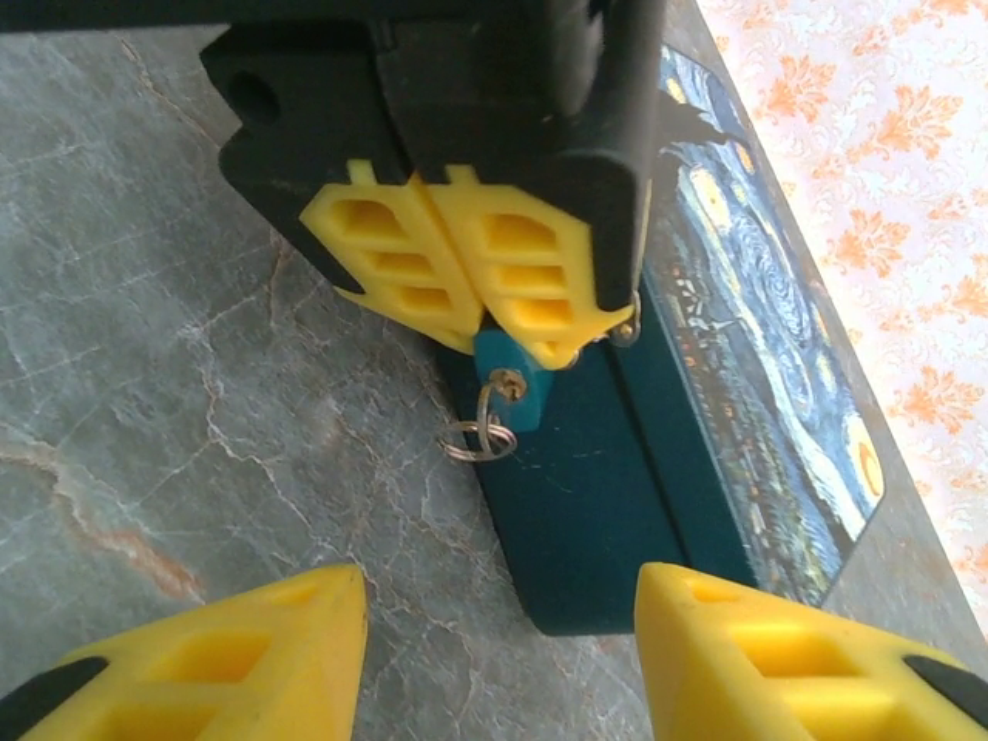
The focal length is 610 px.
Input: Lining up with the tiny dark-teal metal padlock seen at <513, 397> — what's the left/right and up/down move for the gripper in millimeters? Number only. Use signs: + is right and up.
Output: (+2, +13)
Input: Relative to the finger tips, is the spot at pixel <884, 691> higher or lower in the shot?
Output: lower
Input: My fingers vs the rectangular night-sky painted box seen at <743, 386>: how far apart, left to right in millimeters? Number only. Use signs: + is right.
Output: +63
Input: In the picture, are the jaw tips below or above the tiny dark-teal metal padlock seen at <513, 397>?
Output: below
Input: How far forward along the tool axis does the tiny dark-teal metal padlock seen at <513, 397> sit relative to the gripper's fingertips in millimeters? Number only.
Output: 39
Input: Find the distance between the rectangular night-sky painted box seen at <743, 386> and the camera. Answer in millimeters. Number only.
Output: 156
